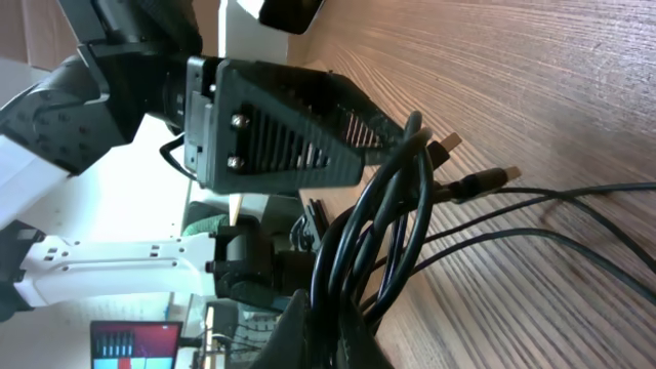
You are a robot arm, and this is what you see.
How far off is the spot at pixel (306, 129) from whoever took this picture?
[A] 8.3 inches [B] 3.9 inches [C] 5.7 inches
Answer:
C
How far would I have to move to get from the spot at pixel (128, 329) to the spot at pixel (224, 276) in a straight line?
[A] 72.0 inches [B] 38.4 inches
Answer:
A
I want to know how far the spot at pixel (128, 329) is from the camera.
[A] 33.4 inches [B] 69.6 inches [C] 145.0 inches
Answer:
B
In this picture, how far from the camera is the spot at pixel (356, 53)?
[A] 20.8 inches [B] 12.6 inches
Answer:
A
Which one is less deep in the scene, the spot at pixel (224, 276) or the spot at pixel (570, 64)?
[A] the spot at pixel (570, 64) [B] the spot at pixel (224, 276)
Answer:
A
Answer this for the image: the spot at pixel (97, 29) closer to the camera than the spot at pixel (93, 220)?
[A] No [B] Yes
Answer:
B
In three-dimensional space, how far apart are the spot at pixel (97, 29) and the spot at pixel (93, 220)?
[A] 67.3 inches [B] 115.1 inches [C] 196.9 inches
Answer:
B
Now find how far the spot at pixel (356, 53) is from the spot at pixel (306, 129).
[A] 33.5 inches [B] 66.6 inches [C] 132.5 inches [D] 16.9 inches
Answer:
D
